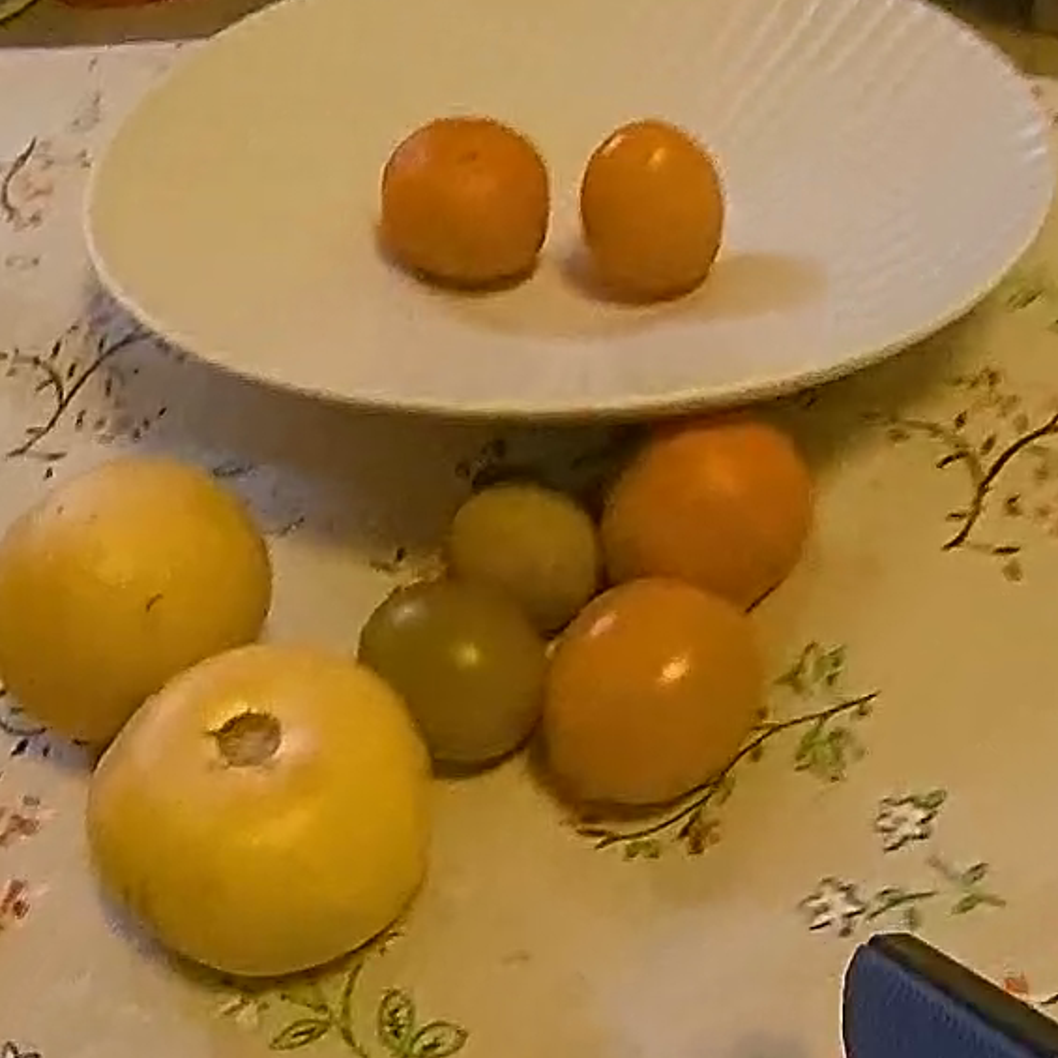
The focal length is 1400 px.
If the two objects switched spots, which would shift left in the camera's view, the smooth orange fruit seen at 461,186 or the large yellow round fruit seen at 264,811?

The smooth orange fruit.

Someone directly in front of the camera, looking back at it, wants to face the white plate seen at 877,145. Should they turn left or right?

Left.

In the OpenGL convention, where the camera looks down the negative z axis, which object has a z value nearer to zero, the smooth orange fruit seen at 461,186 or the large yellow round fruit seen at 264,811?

The large yellow round fruit.

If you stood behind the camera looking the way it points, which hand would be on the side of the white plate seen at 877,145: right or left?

Right.

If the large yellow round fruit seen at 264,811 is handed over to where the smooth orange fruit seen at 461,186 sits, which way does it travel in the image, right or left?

Right.

